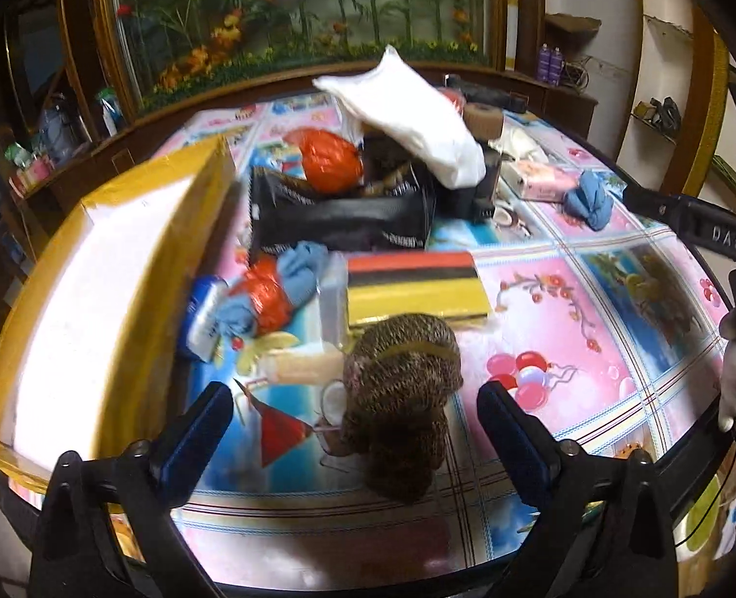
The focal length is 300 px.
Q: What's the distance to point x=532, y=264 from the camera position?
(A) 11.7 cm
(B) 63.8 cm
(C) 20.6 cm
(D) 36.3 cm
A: C
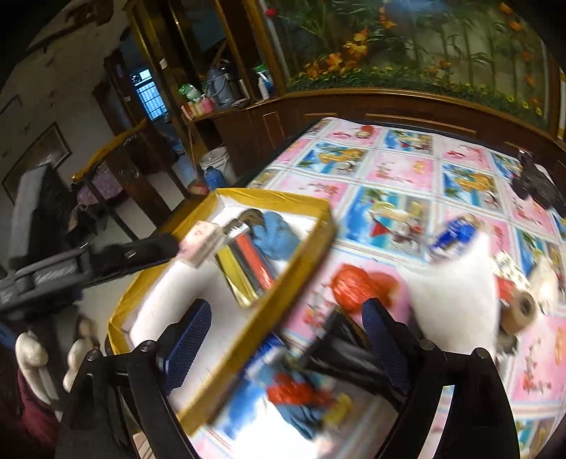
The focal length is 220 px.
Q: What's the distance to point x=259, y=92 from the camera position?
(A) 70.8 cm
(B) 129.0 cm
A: B
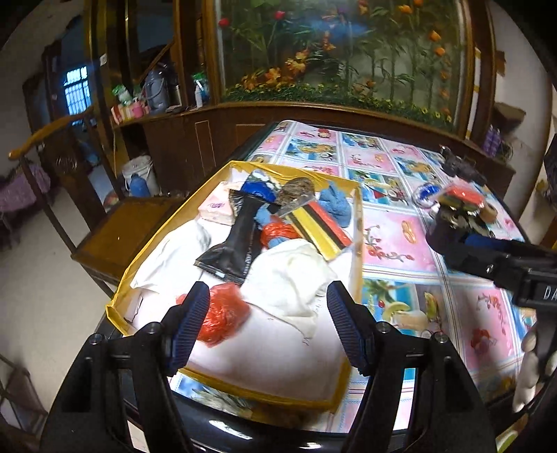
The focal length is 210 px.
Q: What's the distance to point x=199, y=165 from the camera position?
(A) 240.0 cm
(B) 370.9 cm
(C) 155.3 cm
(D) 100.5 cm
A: C
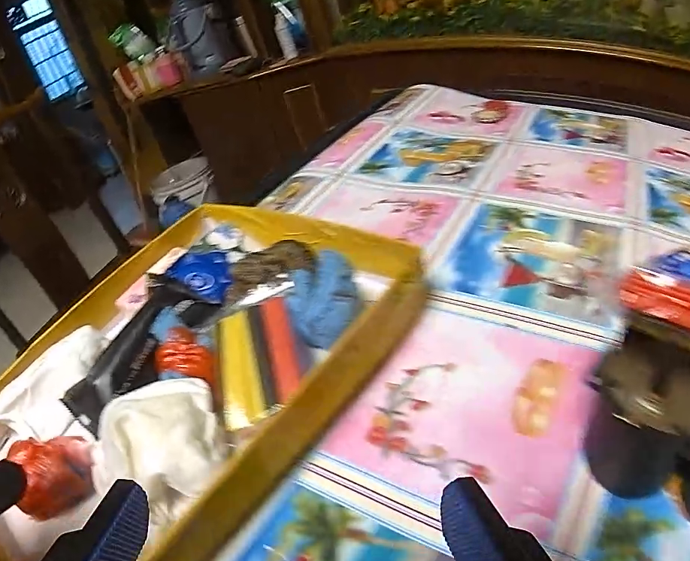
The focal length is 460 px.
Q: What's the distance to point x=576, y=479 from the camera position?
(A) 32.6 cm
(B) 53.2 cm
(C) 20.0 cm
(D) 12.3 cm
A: C
